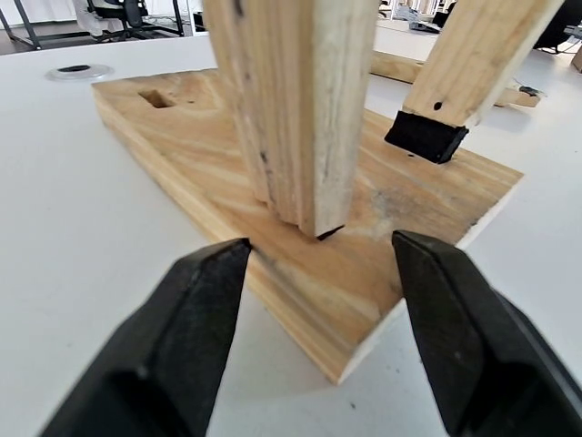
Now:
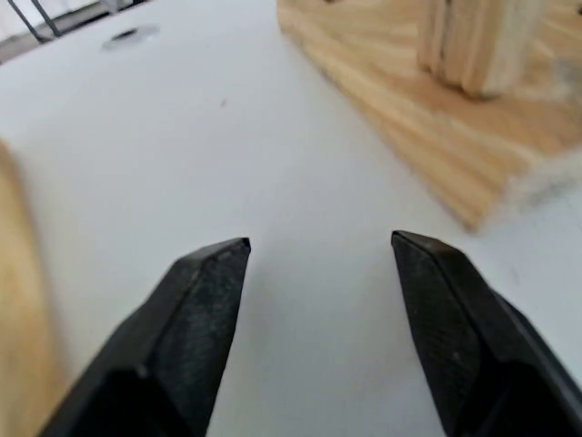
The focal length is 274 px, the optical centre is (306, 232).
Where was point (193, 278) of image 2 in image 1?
on the gripper
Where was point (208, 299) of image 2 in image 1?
on the gripper
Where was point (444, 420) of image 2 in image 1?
on the gripper
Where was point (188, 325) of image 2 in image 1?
on the gripper
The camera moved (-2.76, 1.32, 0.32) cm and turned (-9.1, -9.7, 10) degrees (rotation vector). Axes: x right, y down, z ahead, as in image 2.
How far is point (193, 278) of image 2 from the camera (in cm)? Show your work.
In image 1: it moves with the camera, so can't triangulate
Estimated depth ≈ 6.4 cm
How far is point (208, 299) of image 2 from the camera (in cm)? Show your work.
In image 1: it moves with the camera, so can't triangulate
Estimated depth ≈ 6.9 cm
